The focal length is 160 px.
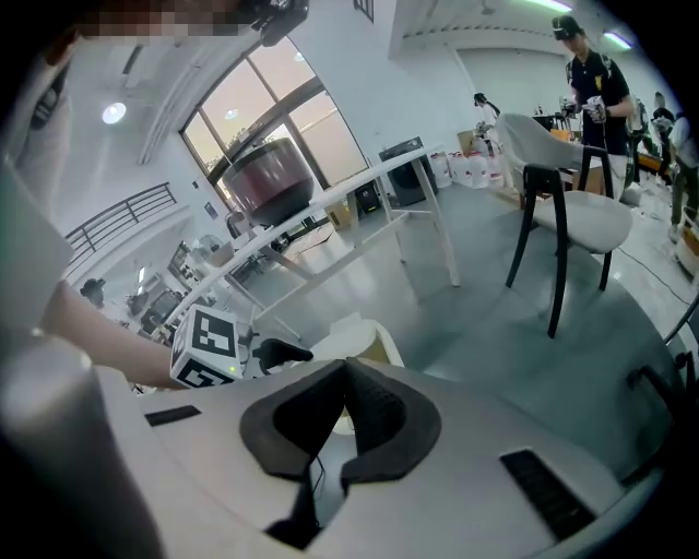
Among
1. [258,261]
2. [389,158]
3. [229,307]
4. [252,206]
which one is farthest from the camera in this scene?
[258,261]

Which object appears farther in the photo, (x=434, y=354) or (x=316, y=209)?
(x=434, y=354)

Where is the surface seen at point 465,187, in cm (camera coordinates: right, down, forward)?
(161.6, -122.0, 183.7)

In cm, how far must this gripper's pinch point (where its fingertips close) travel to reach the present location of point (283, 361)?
20.9

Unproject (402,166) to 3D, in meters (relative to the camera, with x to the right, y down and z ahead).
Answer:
(0.716, -1.450, 1.906)

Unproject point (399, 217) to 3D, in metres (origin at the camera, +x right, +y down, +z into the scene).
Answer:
(0.277, -0.316, 0.854)

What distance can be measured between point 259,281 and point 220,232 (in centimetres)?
213.1

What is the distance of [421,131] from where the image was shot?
2.075m

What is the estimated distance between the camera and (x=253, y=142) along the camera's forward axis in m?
2.598

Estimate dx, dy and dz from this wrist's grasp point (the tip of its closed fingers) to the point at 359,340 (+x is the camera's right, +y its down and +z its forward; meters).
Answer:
(0.038, 0.122, 0.324)

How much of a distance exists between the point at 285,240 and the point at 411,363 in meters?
3.886

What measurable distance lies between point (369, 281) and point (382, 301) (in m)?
0.279

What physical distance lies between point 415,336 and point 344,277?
0.884 metres

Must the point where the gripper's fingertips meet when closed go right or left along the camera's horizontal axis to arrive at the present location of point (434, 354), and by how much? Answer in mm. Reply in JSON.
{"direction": "right", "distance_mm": 390}

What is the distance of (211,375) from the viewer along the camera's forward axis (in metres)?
0.125

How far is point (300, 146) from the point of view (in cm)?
268.5

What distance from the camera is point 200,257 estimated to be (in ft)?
12.197

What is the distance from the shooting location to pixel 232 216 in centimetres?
318.8

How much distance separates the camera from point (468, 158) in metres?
1.707

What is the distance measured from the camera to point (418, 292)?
975 mm

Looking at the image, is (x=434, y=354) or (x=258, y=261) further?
(x=258, y=261)

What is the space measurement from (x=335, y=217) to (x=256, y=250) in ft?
8.192

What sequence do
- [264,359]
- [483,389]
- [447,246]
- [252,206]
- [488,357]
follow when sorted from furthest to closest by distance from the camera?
[447,246], [488,357], [483,389], [252,206], [264,359]

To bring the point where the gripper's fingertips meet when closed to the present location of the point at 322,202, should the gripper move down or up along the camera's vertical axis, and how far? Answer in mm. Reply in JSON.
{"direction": "up", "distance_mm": 242}

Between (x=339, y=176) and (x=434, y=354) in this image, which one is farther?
(x=339, y=176)

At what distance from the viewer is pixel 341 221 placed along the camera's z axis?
2.722 metres

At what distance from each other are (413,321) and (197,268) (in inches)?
233.64
